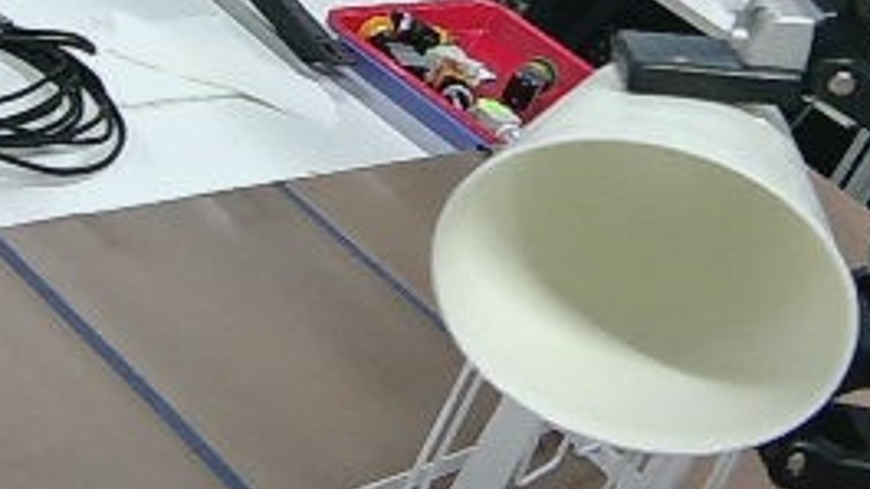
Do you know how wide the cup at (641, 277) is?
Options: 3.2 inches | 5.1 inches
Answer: 3.2 inches
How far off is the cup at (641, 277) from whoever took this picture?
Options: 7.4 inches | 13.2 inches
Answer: 13.2 inches
